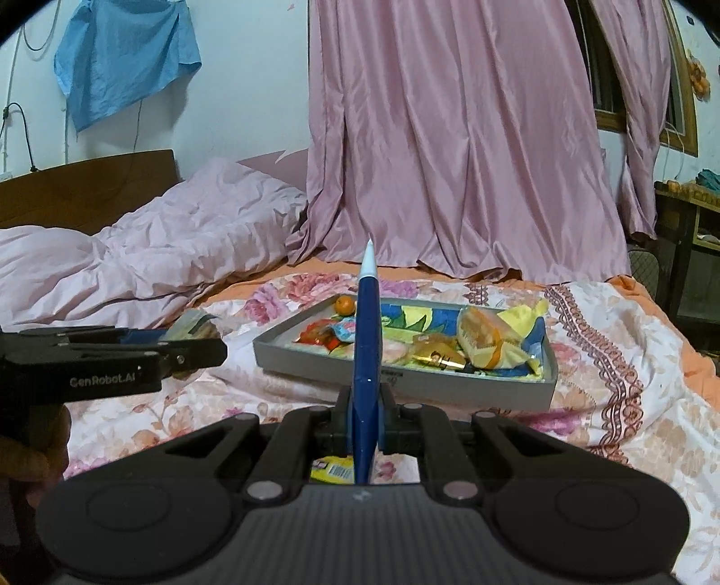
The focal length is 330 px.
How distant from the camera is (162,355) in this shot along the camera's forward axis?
0.157m

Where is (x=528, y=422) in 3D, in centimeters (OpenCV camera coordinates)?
(19.5, 12.9, 34.5)

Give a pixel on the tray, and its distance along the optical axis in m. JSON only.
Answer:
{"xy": [405, 389], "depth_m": 0.337}

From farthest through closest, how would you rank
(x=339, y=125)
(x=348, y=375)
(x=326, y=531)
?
(x=339, y=125) → (x=348, y=375) → (x=326, y=531)

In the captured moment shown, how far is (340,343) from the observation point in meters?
0.449

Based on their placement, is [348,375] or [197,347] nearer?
[197,347]

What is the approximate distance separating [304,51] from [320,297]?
1304mm

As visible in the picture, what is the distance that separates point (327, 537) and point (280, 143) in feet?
5.432

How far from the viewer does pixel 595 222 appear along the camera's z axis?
0.841 m

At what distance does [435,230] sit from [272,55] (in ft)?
4.066

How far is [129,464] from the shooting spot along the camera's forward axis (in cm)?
5.4

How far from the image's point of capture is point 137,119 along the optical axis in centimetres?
124.3

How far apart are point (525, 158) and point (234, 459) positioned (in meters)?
1.076

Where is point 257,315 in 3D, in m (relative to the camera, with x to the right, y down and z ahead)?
(-0.211, 0.005, 0.644)

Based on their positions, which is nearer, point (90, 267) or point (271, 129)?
point (90, 267)

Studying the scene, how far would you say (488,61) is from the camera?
814mm

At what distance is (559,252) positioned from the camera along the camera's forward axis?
0.875m

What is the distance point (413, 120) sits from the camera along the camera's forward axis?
3.015ft
